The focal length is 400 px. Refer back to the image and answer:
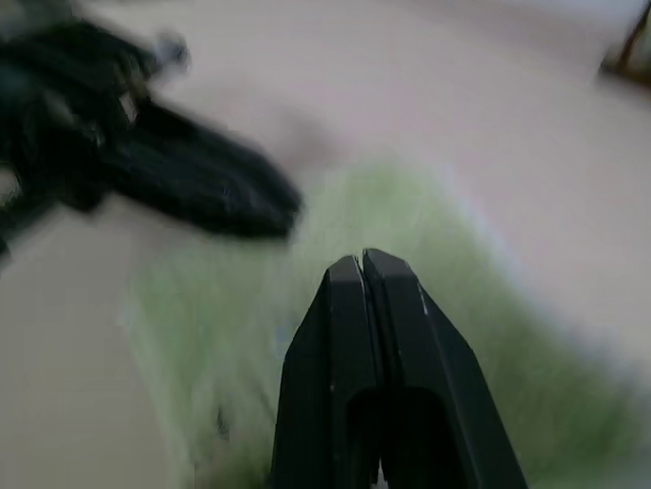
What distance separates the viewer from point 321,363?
0.064 meters

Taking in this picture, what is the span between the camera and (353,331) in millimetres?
66

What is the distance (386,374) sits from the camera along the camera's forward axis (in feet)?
0.208

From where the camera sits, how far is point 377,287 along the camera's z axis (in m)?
0.076

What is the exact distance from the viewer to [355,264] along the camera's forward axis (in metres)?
0.086

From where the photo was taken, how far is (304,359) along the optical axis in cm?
6.6

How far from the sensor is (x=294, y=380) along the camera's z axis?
2.46 inches

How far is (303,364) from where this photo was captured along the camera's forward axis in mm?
65

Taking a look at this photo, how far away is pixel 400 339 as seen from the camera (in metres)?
0.064
